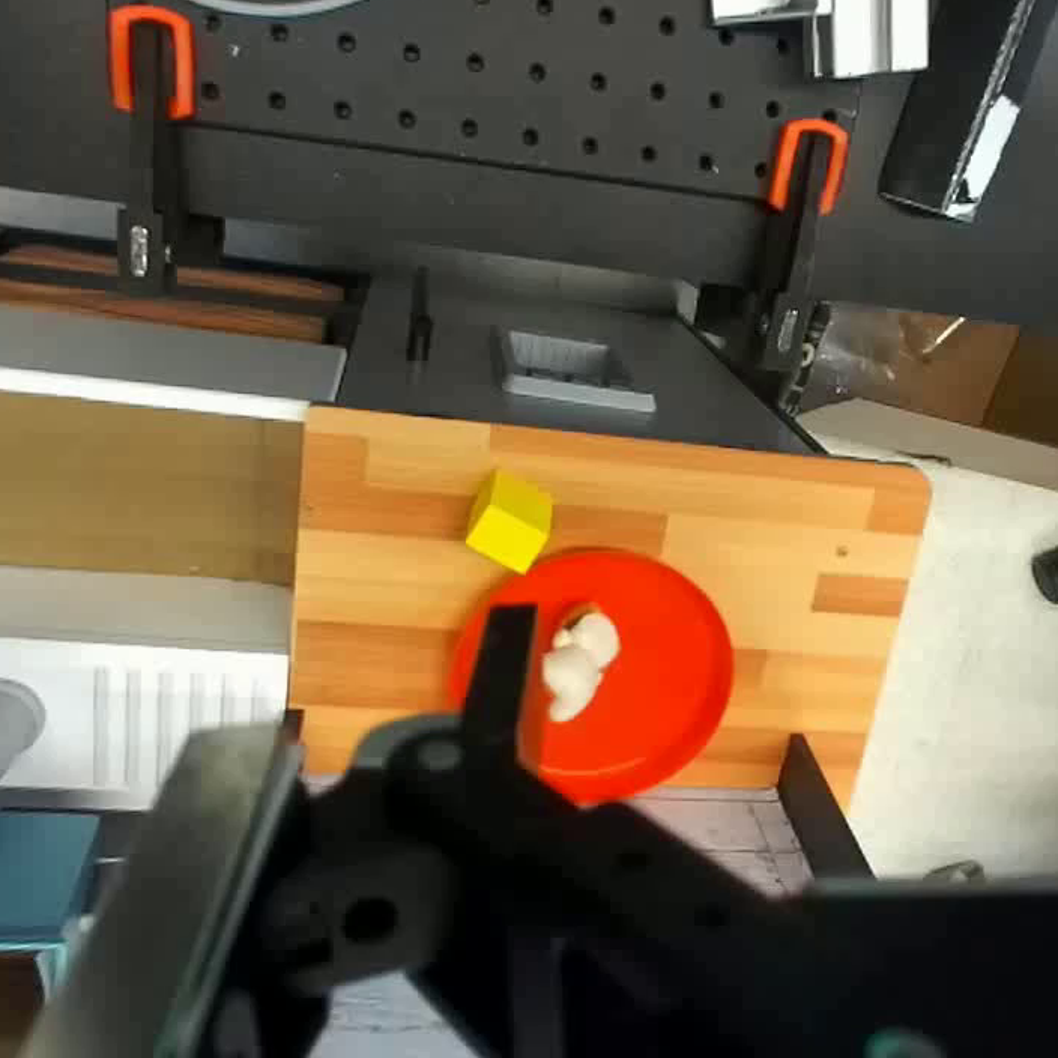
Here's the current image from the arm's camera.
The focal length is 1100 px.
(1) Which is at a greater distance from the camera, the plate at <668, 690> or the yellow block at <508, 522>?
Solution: I'd go with the plate.
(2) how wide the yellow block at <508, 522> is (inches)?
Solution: 1.9 in or so.
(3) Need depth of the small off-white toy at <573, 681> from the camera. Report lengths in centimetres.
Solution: Depth: 67.9 cm.
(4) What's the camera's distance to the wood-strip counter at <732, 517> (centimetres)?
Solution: 70.3 cm or so.
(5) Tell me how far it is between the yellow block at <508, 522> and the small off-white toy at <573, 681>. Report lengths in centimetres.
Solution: It comes to 11.3 cm.
